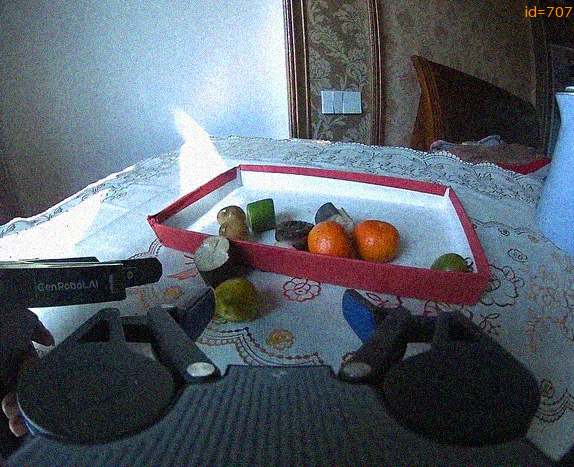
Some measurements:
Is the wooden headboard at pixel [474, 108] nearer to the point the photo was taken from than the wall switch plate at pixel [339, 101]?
No.
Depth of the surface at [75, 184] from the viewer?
81.9 centimeters.
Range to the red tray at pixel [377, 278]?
18.9 centimeters.
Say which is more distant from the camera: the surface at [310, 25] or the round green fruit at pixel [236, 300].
The surface at [310, 25].
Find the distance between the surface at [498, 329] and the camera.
14.3 centimeters.
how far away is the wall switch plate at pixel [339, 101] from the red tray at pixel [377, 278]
89.9 centimeters.
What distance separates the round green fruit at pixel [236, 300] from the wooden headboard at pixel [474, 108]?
158.4 centimeters.
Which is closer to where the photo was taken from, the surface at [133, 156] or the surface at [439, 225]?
The surface at [439, 225].
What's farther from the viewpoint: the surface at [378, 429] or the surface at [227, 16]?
The surface at [227, 16].
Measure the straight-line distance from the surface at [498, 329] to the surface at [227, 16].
106.1 centimeters.
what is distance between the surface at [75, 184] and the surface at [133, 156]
28.2 centimeters.
